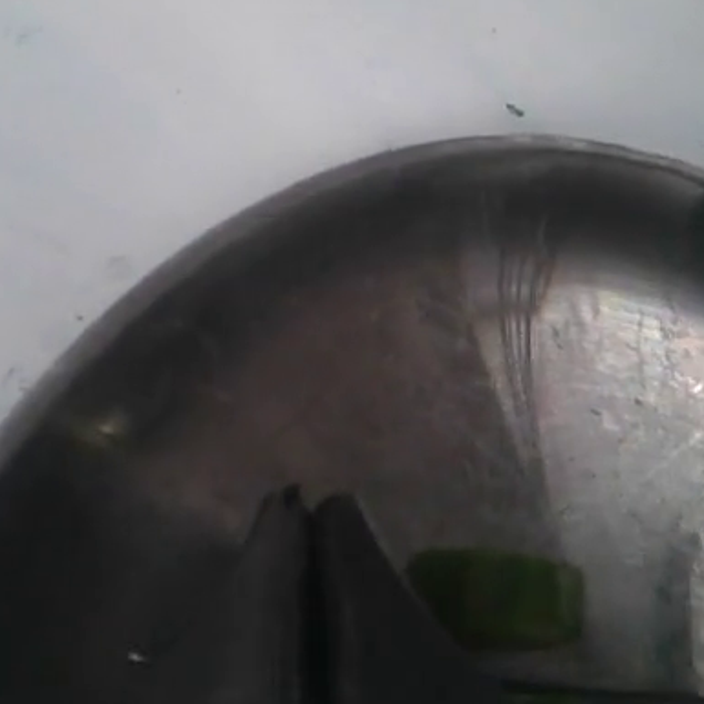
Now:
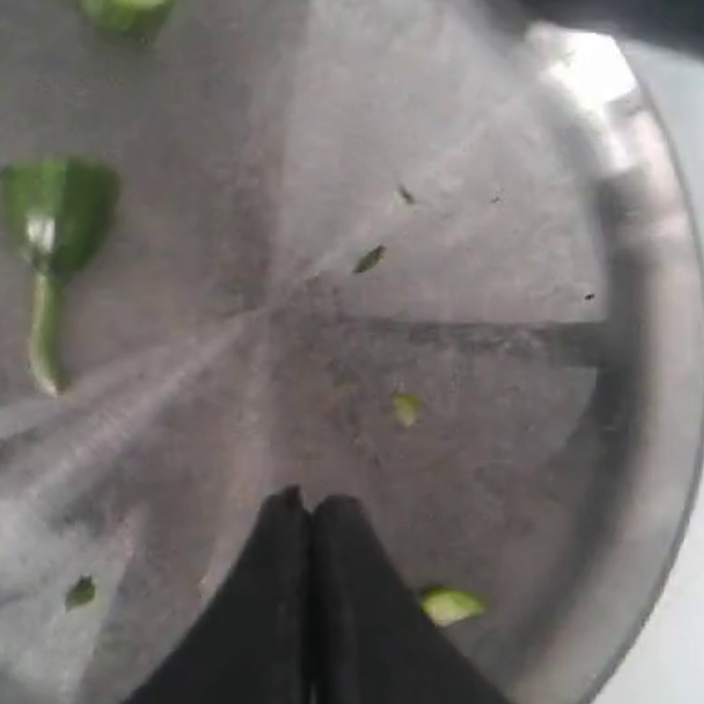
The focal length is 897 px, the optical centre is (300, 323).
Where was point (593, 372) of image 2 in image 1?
out of view
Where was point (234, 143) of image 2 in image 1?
[637, 615]
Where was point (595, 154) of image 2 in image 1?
out of view
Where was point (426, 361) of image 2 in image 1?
out of view
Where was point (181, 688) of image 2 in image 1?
on the gripper
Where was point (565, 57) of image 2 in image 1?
out of view
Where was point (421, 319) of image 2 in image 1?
out of view
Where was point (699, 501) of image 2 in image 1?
out of view
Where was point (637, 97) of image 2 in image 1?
out of view
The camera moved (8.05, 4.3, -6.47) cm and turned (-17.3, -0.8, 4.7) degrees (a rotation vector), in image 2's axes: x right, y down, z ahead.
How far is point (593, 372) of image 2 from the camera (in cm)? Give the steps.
Same point in image 1: out of view, so can't triangulate
Estimated depth ≈ 26.2 cm
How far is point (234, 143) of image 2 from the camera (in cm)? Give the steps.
Same point in image 1: (637, 615)
Lens distortion: small
Corrected for the turn = (637, 615) rotated by (17.3, 0.8, -4.7) degrees = (647, 308)
Parallax in x = 647 - 234 = 413 px
Pixels from centre = 647 - 300 = 347 px
Depth = (focal length × move right - pixels from centre × move ahead) / parallax = (897 × 8.05 - 347 × (-6.47)) / 413 = (7220.85 - (-2245.09)) / 413 = 9465.94 / 413 = 22.9 cm
